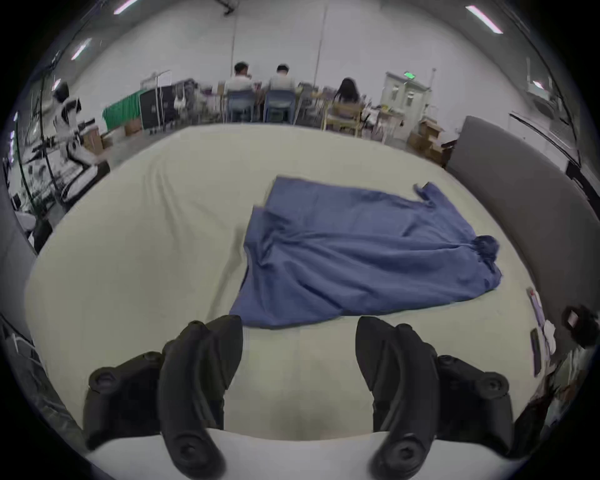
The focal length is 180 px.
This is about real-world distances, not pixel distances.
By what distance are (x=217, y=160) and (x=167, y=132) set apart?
14.453 feet

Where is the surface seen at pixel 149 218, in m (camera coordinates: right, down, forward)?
(-0.320, -0.047, 0.288)

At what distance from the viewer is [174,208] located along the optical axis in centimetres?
31.5

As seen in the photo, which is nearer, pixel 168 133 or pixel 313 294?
pixel 313 294

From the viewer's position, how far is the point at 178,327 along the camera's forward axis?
0.170 metres

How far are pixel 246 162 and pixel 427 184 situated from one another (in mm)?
630

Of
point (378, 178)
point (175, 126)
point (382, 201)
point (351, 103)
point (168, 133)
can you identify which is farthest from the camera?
point (175, 126)

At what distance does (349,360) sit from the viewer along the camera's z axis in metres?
0.172

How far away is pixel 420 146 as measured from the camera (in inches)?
164.25

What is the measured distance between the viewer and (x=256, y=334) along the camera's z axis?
184 millimetres

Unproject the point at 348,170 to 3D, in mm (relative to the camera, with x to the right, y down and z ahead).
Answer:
(161, -232, 544)

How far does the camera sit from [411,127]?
175.62 inches

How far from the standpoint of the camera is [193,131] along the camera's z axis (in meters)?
0.821

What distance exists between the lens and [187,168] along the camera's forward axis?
447 mm

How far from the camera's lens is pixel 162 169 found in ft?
1.460

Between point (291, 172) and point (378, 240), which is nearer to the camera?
point (378, 240)

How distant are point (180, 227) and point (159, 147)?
731 millimetres

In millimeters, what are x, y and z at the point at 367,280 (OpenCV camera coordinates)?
(97, 56, 240)

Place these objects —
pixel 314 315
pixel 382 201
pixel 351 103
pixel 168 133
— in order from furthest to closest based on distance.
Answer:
pixel 168 133 > pixel 351 103 > pixel 382 201 > pixel 314 315

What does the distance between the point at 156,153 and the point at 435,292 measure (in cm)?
104.9

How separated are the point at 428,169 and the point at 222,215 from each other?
111.8 cm

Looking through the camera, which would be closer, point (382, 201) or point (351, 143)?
point (382, 201)

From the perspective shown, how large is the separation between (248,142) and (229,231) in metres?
0.549
